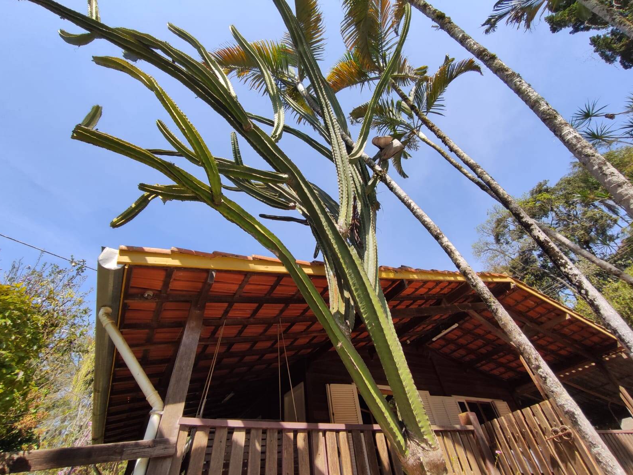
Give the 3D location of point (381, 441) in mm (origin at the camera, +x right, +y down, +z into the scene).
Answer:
(678, 2129, 3380)

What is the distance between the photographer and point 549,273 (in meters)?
18.6

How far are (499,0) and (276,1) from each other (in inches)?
196

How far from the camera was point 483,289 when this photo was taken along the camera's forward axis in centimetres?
374

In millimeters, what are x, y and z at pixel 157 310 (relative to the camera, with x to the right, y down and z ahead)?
(-1661, 758, 3373)

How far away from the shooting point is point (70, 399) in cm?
1266

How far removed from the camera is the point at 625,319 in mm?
9385

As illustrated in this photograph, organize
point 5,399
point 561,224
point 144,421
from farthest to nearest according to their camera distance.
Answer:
1. point 561,224
2. point 144,421
3. point 5,399

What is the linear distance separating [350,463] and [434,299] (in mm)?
3244

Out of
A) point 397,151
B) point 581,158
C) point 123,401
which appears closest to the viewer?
point 581,158

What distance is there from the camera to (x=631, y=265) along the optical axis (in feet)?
46.4

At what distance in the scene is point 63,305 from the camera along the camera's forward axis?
31.6 ft

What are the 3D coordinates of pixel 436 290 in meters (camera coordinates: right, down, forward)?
(1.95, 0.86, 5.27)

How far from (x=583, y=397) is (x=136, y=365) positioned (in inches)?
461

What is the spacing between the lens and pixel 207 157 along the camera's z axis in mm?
1772

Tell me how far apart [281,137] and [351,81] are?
3512 millimetres

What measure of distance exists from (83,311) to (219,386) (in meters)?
7.52

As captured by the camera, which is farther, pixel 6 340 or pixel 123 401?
pixel 123 401

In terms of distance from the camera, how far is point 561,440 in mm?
3421

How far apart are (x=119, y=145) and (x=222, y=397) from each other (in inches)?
245

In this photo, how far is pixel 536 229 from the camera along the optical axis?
3942 millimetres

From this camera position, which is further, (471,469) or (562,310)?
(562,310)
